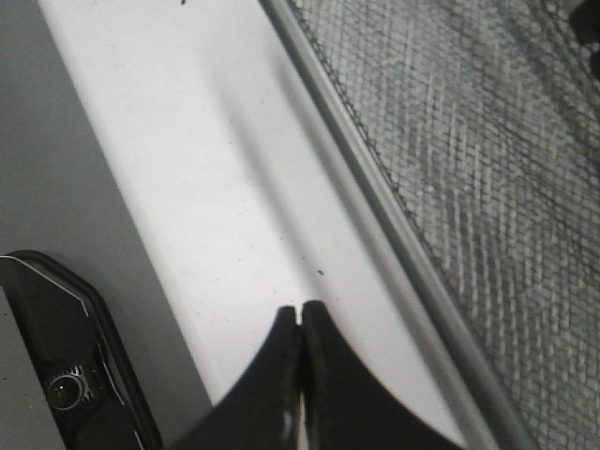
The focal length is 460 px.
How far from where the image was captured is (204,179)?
0.669 ft

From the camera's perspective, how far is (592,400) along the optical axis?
0.644 ft

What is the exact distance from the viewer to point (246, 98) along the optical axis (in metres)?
0.21

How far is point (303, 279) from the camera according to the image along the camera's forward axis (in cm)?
19.8

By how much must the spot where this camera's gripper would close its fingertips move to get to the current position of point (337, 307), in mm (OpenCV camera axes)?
(14, 8, 80)

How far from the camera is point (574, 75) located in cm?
22.7

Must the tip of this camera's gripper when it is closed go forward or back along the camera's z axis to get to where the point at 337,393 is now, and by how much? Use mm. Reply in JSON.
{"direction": "back", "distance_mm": 42}

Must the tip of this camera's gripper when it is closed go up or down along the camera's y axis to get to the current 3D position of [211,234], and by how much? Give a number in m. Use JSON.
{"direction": "up", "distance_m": 0.023}

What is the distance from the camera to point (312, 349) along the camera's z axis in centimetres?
8.9

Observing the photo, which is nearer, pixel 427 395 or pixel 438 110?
pixel 427 395

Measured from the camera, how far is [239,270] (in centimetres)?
19.6

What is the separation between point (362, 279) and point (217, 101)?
10.4cm

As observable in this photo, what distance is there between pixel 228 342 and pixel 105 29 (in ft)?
0.50

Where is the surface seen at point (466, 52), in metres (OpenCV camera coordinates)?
(0.082, -0.078, 0.226)

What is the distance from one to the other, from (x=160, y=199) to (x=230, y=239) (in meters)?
0.04

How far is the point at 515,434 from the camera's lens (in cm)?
19.0

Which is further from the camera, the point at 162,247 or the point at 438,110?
the point at 438,110

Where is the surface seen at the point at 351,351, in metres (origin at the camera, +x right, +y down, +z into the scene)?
(0.010, 0.026, 0.088)

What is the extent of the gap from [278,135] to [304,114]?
0.02 meters

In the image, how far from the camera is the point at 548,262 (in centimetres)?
20.7

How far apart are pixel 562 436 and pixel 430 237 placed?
0.10 meters

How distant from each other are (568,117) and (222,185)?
0.17 metres

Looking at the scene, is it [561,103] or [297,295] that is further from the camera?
[561,103]

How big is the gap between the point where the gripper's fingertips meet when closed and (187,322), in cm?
9.0

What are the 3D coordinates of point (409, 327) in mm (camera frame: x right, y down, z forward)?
(48, 48, 198)
